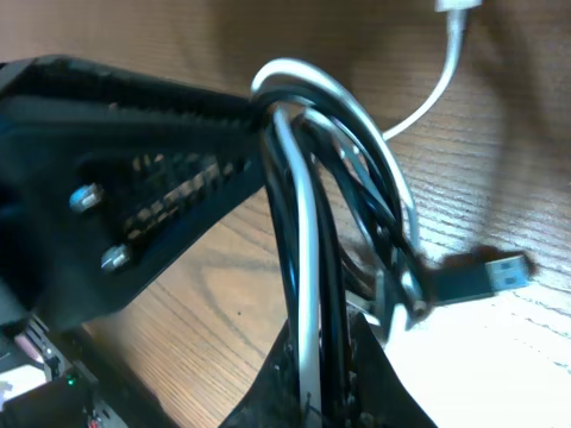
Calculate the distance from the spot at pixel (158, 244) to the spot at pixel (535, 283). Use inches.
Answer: 5.5 in.
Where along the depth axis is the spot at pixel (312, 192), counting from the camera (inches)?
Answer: 3.7 in.
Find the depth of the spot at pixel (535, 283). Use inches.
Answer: 5.6 in.
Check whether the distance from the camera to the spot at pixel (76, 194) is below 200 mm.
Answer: Yes.
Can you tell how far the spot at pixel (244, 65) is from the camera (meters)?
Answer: 0.225 m.
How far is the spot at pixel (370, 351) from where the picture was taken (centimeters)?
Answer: 7.5 cm.
